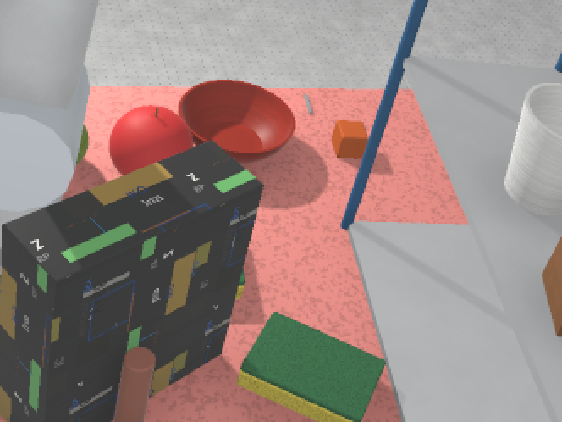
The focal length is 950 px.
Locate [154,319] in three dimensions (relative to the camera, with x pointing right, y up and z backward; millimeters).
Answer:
(-92, -79, -723)

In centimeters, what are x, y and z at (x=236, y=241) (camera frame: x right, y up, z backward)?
(-3.3, -2.3, -73.5)

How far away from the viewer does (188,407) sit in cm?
79.8

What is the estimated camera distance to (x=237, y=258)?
754mm

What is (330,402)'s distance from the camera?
31.27 inches

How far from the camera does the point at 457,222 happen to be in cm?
103.2

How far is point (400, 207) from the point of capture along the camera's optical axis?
3.386 feet

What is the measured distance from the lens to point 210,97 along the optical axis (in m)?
1.067

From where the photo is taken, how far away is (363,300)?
36.24 inches

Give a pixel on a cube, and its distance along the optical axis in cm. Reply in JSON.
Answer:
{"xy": [349, 139], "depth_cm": 105.7}

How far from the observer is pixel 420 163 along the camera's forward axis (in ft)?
3.599
